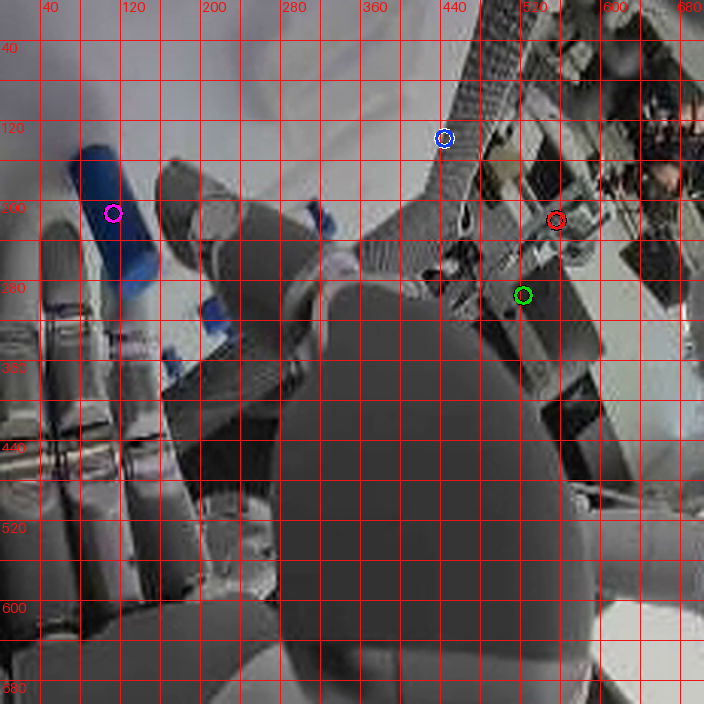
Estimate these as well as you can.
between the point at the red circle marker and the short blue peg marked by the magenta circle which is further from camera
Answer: the point at the red circle marker
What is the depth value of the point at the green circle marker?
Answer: 1327 millimetres
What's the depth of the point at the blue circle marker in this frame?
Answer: 317 millimetres
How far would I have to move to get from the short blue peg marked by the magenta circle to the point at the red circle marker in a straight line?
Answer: 1519 millimetres
